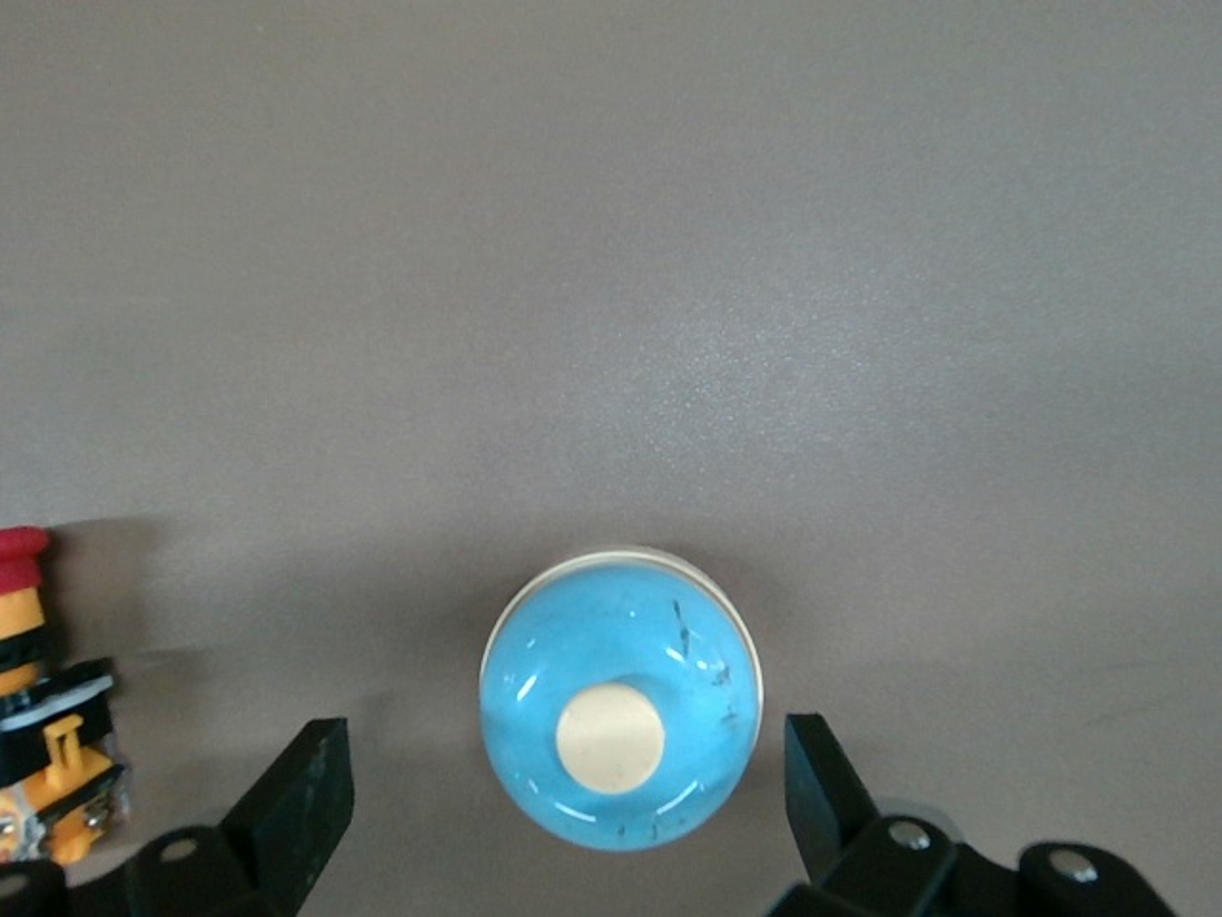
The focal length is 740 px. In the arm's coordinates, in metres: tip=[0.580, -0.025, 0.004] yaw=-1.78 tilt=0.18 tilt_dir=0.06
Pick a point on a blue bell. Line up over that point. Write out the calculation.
Blue bell: at (621, 723)
Spot straight below the gripper: (566, 730)
Offset right in the image ≈ 0.014 m
Offset up in the image ≈ 0.008 m
Image right, in the arm's axes = (cos(yaw), sin(yaw)) = (cos(-1.78), sin(-1.78)) = (-0.208, -0.978)
Image up, in the arm's axes = (-sin(yaw), cos(yaw)) = (0.978, -0.208)
Move = offset right × image right + offset up × image up = 0.014 × (-0.208, -0.978) + 0.008 × (0.978, -0.208) = (0.005, -0.015) m
New position = tip + move = (0.580, -0.025) + (0.005, -0.015) = (0.585, -0.040) m
Length of the move = √(0.005² + (-0.015)²) = 0.016 m
Lined up before the move (within 0.02 m)? 0.016 < 0.02, so yes
